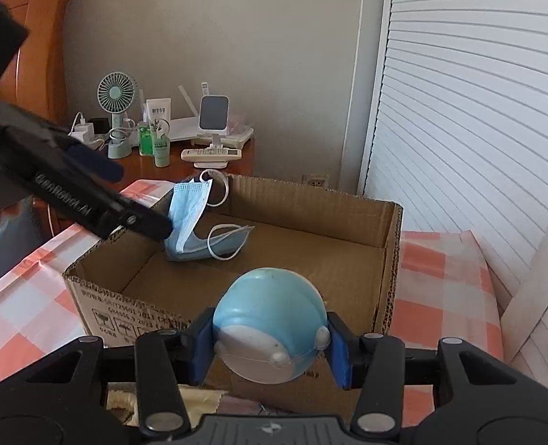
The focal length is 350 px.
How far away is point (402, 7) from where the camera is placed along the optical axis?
71.3 cm

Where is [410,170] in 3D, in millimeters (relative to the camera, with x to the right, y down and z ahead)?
(293, -112, 731)

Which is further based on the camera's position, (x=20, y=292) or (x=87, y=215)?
(x=20, y=292)

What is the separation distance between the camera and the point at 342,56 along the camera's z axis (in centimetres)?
92.2

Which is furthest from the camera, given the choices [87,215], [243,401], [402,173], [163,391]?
[402,173]

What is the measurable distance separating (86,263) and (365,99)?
2.936 feet

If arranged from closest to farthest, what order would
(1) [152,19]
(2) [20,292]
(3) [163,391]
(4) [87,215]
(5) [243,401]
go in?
(3) [163,391] → (4) [87,215] → (5) [243,401] → (2) [20,292] → (1) [152,19]

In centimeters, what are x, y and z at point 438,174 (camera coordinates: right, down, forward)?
(29.9, -8.9, 60.3)

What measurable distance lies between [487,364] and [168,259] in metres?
0.35

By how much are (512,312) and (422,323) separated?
11.7 centimetres

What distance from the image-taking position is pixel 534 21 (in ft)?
0.99

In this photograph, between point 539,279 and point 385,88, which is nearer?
point 539,279

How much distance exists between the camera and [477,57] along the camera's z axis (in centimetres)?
44.7

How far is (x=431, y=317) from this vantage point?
337mm

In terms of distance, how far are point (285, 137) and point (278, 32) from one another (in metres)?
0.31

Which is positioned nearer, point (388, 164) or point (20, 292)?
point (20, 292)

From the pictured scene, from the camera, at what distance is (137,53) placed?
88.6 cm

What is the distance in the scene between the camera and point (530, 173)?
1.160ft

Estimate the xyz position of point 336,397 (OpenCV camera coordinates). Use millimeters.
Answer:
(42, 115, 215)

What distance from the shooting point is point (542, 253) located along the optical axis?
28.8 cm

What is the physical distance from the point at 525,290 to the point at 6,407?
41.6 cm

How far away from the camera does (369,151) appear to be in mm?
988

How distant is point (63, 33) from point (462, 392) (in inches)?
45.79
